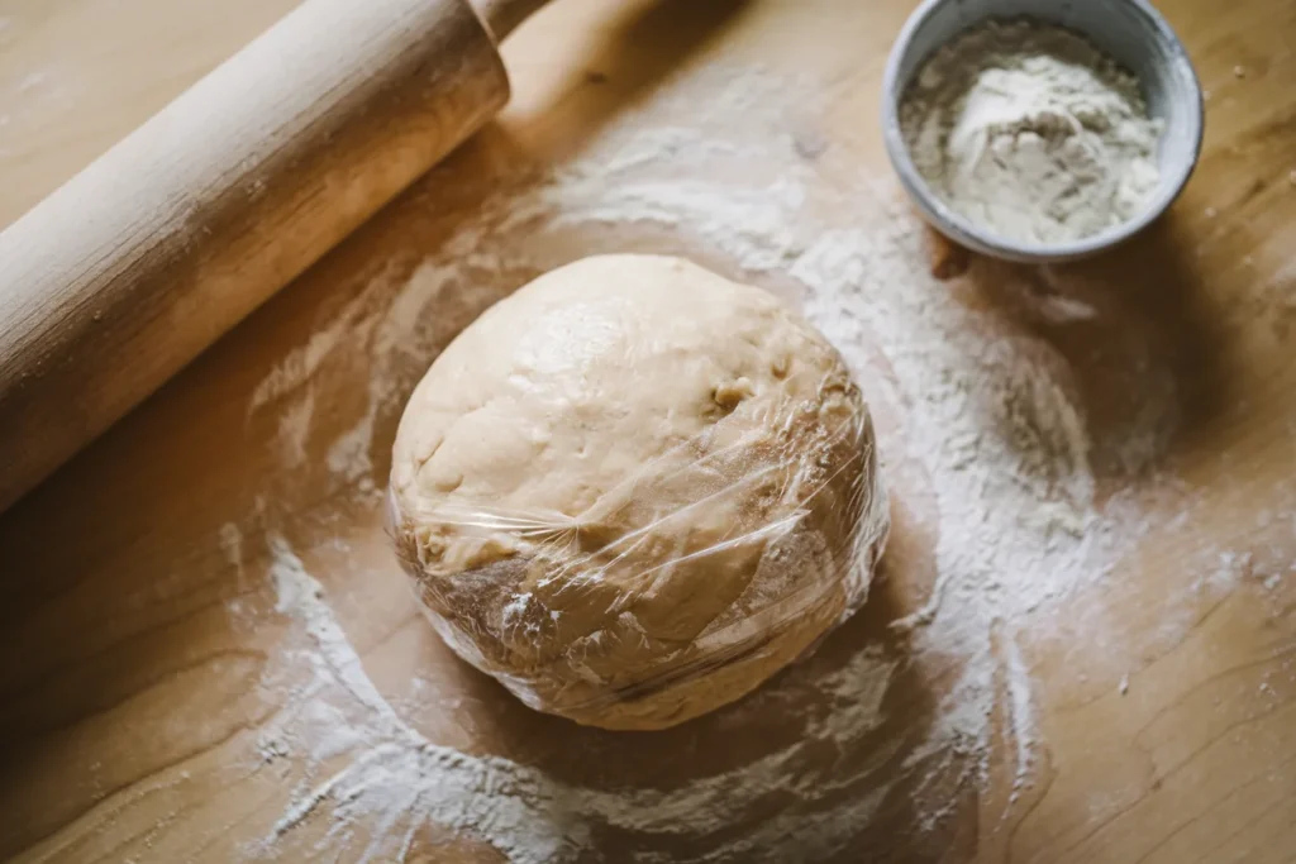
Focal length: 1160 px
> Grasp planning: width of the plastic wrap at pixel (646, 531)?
In reality, the plastic wrap at pixel (646, 531) is 12 centimeters wide.
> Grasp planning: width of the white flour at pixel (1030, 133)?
In reality, the white flour at pixel (1030, 133) is 8 centimeters wide.
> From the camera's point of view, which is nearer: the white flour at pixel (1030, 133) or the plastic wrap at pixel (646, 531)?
In the depth comparison of the white flour at pixel (1030, 133) and the plastic wrap at pixel (646, 531), the closer one is the plastic wrap.
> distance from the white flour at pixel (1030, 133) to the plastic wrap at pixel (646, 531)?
Straight-line distance, the white flour at pixel (1030, 133) to the plastic wrap at pixel (646, 531): 17 centimeters.
